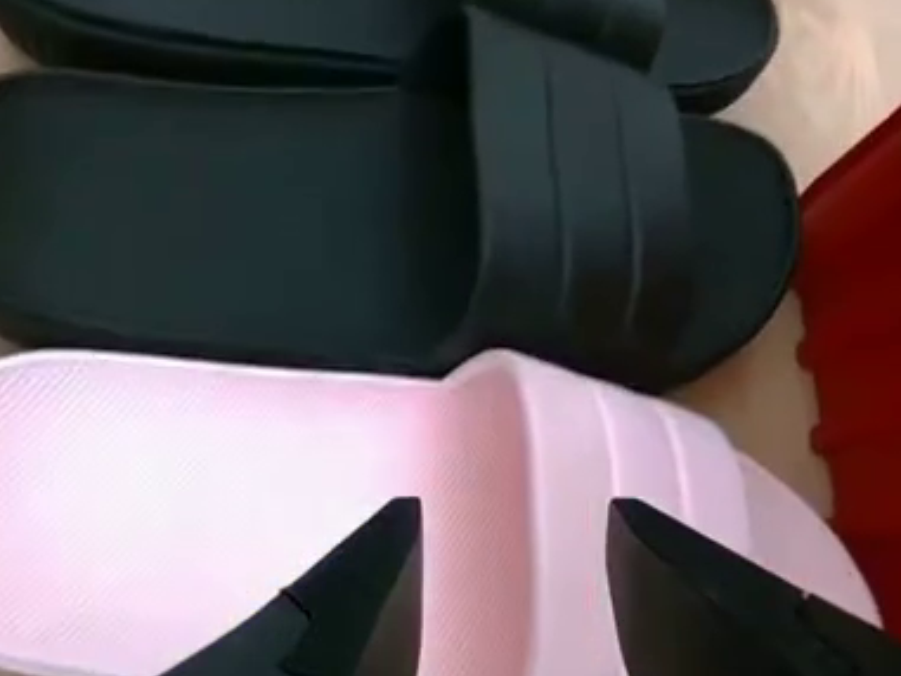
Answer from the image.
Working rightmost-first in the camera view, which should be grasped before the other, the pink slide at 128,488 or the black slide at 495,204? the black slide
Splitting the image down the middle, would the left piece hold more or less of the pink slide at 128,488 than the right piece? more
